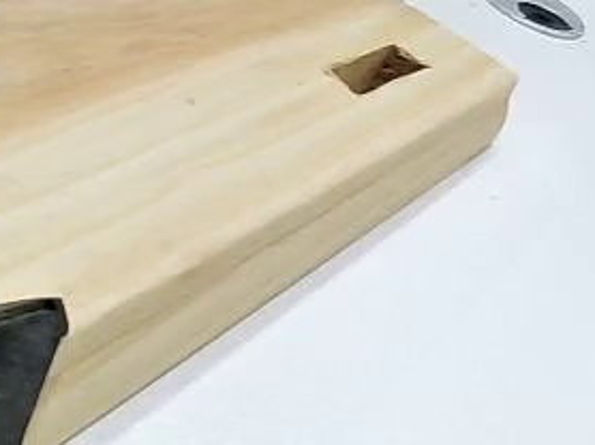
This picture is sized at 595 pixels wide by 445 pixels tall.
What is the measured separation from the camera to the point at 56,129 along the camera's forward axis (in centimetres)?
13.1

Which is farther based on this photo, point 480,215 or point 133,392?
point 480,215

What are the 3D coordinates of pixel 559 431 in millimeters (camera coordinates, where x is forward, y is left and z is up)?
(134, -58, -46)

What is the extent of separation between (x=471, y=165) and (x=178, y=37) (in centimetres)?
9.6

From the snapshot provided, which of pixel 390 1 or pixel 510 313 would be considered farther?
pixel 390 1

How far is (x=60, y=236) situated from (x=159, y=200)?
0.019 meters

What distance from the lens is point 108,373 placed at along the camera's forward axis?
112 millimetres

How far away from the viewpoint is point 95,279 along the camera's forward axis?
0.354ft

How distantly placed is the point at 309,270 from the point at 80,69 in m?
0.064

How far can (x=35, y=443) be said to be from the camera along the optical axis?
107mm

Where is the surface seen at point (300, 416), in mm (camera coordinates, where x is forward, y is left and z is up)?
(123, -1, -37)

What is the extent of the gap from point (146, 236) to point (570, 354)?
4.11 inches

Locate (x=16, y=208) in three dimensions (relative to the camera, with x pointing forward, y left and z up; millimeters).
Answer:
(115, 46, 2)

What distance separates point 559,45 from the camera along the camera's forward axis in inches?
11.80

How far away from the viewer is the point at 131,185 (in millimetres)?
125

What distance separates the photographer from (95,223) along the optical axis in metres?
0.116

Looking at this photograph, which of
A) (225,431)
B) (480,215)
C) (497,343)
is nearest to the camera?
(225,431)

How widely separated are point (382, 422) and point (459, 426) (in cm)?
1.7

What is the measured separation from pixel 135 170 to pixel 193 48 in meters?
0.049

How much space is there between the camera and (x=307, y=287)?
14.8 centimetres

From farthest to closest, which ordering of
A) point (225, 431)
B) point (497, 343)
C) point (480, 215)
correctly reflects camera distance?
point (480, 215), point (497, 343), point (225, 431)

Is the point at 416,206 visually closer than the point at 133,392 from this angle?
No

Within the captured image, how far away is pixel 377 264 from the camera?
159 millimetres
